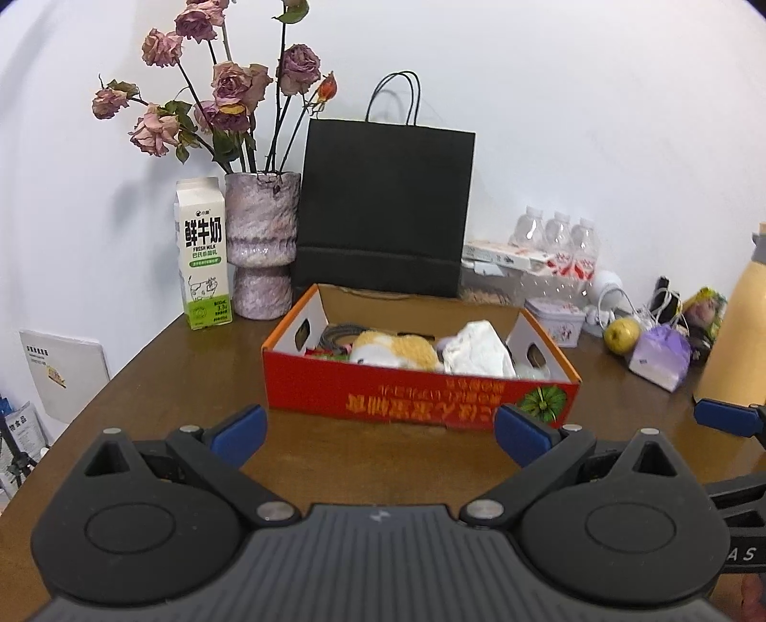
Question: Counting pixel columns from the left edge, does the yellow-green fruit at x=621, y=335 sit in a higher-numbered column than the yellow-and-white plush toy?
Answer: yes

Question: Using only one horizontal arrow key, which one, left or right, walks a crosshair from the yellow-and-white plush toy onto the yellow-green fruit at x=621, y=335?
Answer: right

